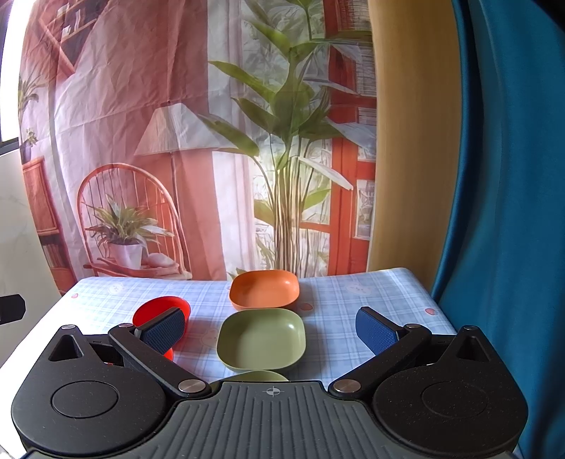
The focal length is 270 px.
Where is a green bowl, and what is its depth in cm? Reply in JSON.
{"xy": [254, 338], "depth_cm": 46.4}
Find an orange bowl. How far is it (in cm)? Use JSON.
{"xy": [273, 287], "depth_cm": 61.2}
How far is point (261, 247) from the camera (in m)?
0.709
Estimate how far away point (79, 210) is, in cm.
71.7
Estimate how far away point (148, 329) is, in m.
0.094
